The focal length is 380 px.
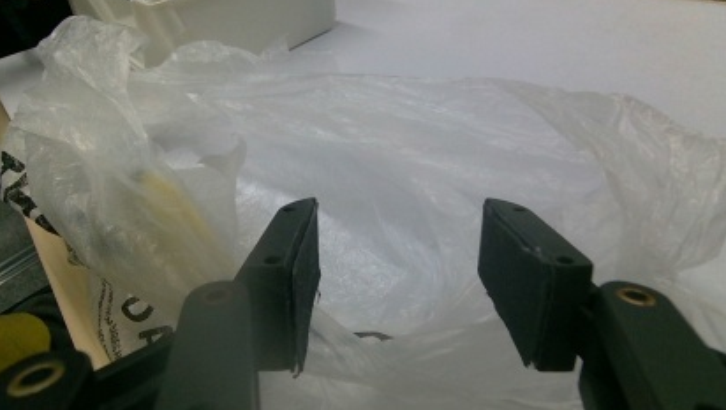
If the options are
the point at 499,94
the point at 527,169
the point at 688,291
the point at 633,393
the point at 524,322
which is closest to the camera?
the point at 633,393

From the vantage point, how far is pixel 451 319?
17.0 centimetres

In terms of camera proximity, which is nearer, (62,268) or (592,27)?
(62,268)

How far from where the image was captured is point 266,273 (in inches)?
2.85

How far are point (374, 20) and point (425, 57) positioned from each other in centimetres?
10.3

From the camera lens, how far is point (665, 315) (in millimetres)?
61

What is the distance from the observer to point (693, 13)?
324 millimetres

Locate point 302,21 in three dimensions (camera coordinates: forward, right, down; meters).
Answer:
(0.363, -0.057, -0.174)

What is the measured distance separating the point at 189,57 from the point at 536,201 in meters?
0.267

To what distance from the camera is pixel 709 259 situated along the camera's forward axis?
17.3cm

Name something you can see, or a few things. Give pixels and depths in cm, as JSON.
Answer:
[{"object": "crinkly plastic bag", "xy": [390, 143], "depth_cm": 25.0}]

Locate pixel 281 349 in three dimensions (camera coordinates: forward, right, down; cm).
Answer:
(7.8, -1.7, 2.9)

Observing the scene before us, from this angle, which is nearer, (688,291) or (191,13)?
(688,291)

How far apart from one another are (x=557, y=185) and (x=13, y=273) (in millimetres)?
1407

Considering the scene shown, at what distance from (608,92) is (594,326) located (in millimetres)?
257

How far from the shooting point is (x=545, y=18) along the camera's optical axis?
0.353m

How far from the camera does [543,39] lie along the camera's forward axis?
327 mm

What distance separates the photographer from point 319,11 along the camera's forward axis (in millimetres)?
370
